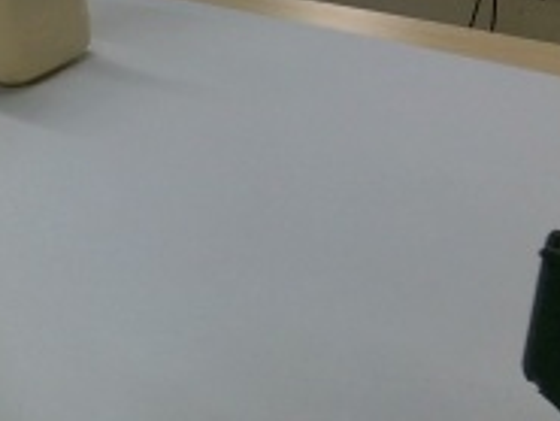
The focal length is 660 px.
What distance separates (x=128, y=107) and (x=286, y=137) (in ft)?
0.315

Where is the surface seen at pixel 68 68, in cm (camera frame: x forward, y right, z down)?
(41.9, -14.0, -9.5)

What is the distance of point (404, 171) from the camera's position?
0.327 metres

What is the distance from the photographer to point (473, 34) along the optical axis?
52.1 cm

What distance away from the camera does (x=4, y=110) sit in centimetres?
37.1

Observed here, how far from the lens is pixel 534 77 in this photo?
411 millimetres

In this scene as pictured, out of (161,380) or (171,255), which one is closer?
(161,380)

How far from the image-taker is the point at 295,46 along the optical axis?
1.461 feet

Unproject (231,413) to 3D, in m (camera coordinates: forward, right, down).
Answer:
(0.210, -0.016, 0.065)

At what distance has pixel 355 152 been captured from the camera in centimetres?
34.0

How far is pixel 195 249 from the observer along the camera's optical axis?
27.4cm

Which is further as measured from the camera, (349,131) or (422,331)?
(349,131)

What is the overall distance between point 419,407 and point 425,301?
1.95 inches

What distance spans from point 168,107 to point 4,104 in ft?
0.332

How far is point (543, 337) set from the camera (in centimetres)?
9.3

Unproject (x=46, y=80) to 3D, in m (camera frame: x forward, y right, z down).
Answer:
(0.404, -0.149, -0.084)

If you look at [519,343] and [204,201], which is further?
[204,201]

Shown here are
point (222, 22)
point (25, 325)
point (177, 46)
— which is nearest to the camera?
point (25, 325)

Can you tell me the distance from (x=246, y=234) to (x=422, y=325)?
8.0cm

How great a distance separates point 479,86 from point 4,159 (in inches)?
10.57

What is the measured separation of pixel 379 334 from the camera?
0.242 meters

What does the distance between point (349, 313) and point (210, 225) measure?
0.074 meters

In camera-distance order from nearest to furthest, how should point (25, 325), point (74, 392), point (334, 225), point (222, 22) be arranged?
1. point (74, 392)
2. point (25, 325)
3. point (334, 225)
4. point (222, 22)
